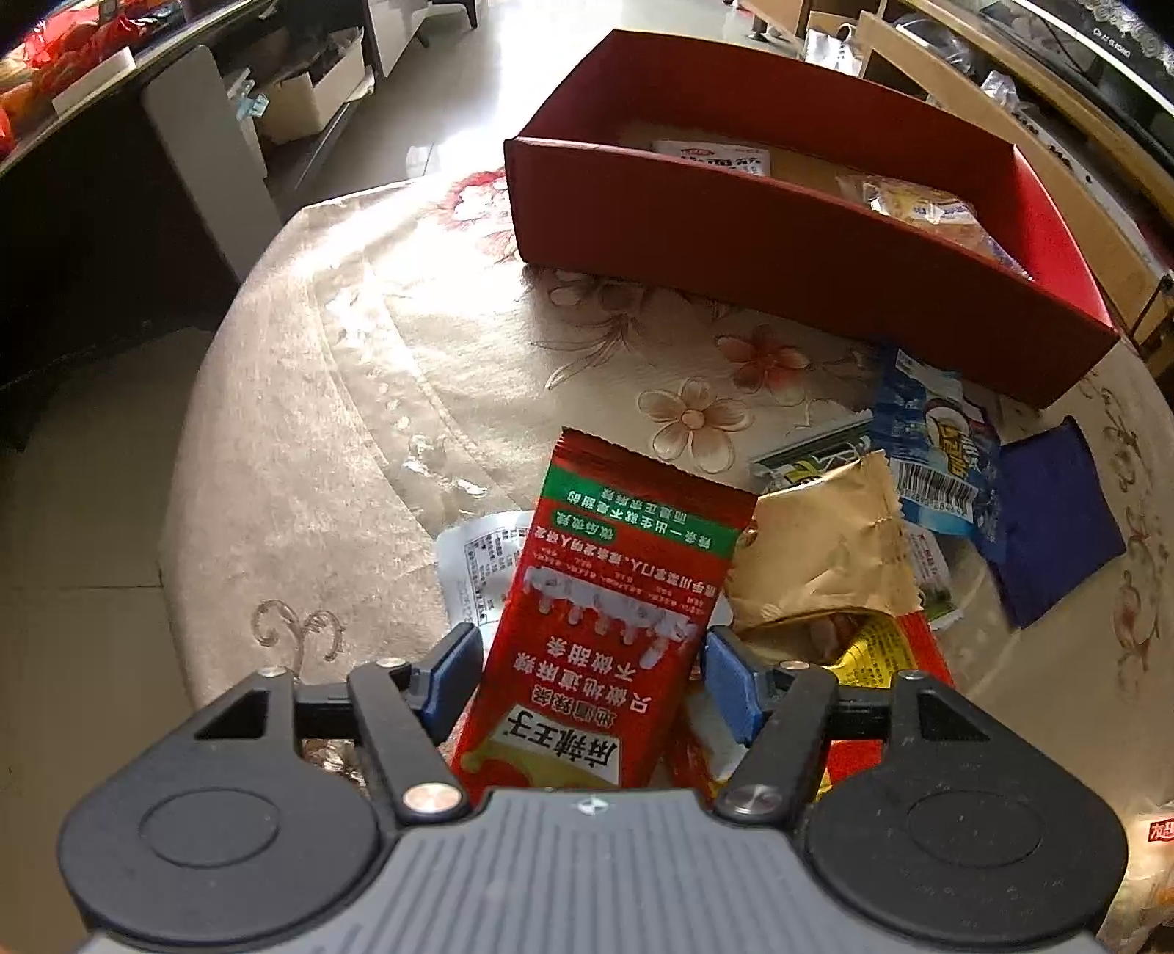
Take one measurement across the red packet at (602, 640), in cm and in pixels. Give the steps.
True span ≈ 5.3 cm
Opposite edges: (505, 606), (690, 672)
Span in the image = √((690 - 505)² + (672 - 606)²) = 196 px
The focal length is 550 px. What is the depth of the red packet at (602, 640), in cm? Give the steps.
Distance from the camera = focal length × true span / span in the image = 550 × 5.3 / 196 = 14.9 cm
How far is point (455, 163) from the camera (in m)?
0.730
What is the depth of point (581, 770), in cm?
13.9
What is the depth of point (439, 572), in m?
0.181
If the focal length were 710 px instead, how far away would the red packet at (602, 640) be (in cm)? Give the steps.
Distance from the camera = focal length × true span / span in the image = 710 × 5.3 / 196 = 19.2 cm
